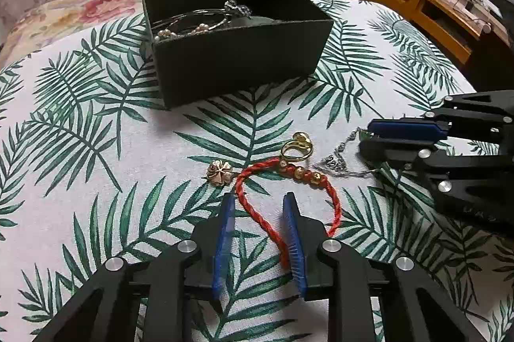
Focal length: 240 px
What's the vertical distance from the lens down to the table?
13.1 centimeters
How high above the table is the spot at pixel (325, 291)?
5.6 centimeters
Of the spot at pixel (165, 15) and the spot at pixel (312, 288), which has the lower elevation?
the spot at pixel (165, 15)
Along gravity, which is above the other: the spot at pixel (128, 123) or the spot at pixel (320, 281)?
the spot at pixel (320, 281)
